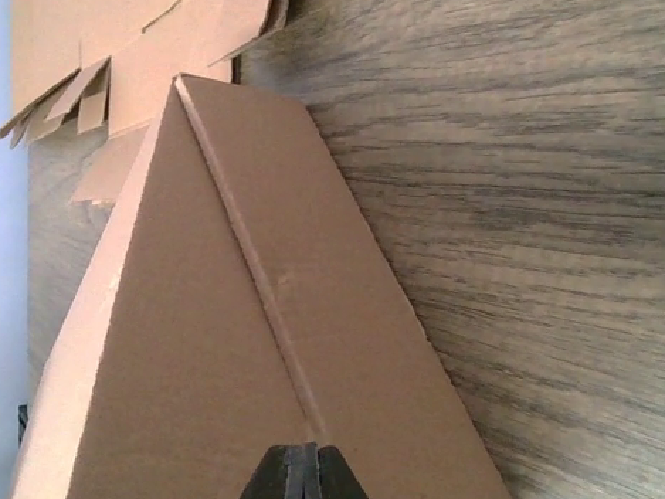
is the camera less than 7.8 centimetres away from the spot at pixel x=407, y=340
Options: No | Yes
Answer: No
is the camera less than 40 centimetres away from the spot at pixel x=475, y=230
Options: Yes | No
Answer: Yes
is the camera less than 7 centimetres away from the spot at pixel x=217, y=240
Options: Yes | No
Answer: No
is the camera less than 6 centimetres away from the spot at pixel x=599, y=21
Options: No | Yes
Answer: No
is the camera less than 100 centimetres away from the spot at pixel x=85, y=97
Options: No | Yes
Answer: Yes
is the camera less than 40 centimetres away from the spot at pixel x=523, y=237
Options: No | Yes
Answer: Yes
